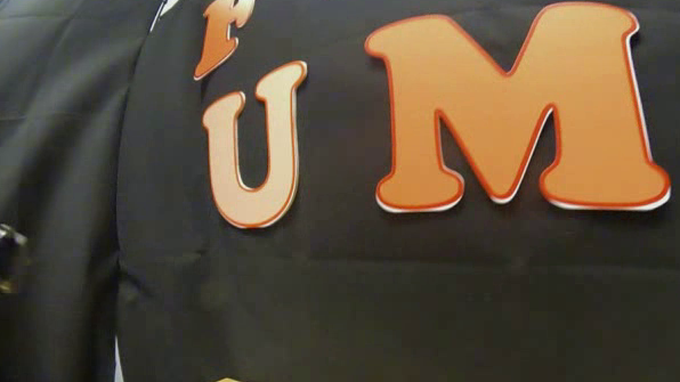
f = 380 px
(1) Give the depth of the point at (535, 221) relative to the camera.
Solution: It's roughly 0.363 m from the lens.
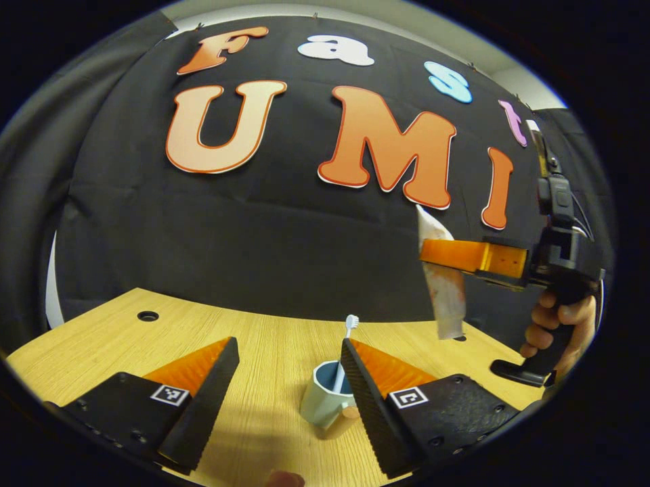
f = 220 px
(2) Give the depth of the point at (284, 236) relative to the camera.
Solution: It's roughly 0.517 m from the lens.
